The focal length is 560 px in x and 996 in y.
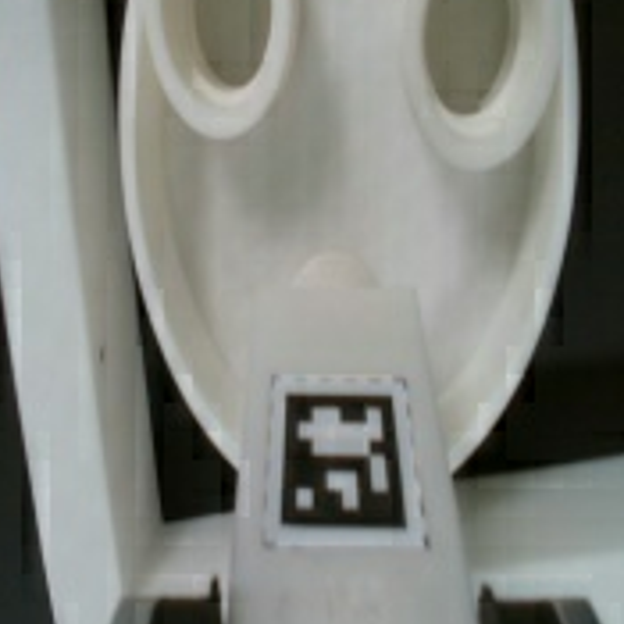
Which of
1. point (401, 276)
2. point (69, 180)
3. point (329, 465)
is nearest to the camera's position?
point (329, 465)

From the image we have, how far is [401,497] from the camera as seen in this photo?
0.290 feet

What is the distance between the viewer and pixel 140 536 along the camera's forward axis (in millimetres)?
159

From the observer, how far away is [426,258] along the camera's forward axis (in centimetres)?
15.2

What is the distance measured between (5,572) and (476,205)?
160 millimetres

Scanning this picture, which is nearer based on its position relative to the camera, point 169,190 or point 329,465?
point 329,465

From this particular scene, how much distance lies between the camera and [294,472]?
91 mm

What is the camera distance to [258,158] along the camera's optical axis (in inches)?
6.03

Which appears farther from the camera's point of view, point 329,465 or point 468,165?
point 468,165

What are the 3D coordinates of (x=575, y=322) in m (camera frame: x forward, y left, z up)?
(0.157, -0.073, -0.002)

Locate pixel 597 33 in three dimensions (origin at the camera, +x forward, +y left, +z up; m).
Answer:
(0.146, -0.073, 0.040)

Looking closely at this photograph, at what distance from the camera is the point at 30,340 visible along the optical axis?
0.456ft

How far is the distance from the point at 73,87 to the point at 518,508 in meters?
0.129

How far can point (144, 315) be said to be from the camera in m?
0.166

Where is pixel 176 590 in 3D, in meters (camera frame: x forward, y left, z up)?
(0.153, 0.037, -0.043)

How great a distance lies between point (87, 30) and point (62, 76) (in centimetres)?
1.6

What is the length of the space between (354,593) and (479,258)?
8.6 cm

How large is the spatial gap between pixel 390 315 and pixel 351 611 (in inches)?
1.67

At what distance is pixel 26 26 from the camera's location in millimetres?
128

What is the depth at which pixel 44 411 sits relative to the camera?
14.1 centimetres

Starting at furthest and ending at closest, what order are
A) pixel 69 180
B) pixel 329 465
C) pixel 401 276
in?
pixel 401 276
pixel 69 180
pixel 329 465
